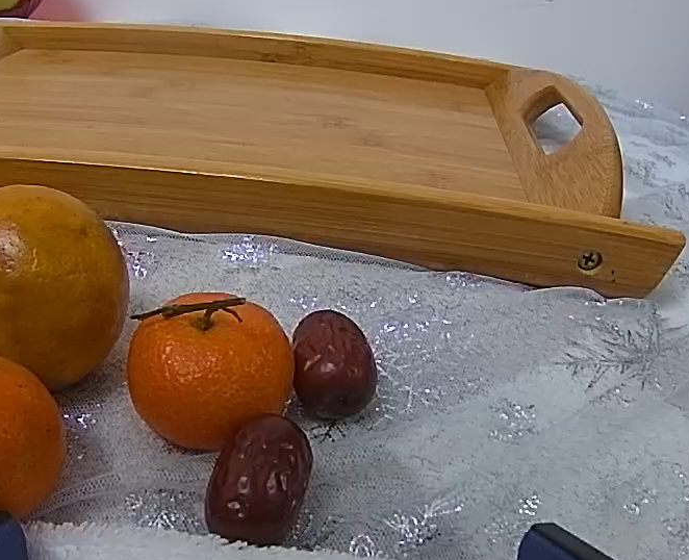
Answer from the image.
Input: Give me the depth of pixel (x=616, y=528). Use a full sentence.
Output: The depth of pixel (x=616, y=528) is 0.167 m.
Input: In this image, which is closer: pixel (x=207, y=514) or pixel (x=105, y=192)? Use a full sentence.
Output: Looking at pixel (x=207, y=514) and pixel (x=105, y=192), the camera sits closer to pixel (x=207, y=514).
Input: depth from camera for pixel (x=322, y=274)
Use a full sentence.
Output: Relative to the camera, pixel (x=322, y=274) sits at a depth of 0.243 m.
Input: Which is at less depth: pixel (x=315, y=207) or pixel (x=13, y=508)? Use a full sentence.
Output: Measured from the camera, the closer of pixel (x=315, y=207) and pixel (x=13, y=508) is pixel (x=13, y=508).
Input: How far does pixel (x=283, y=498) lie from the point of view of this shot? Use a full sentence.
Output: From the look of it, pixel (x=283, y=498) is 0.154 m from the camera.
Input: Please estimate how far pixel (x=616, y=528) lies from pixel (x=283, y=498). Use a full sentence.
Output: The direct distance between pixel (x=616, y=528) and pixel (x=283, y=498) works out to 0.079 m.
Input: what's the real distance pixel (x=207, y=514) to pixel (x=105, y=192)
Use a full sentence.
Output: The straight-line distance between pixel (x=207, y=514) and pixel (x=105, y=192) is 0.132 m.
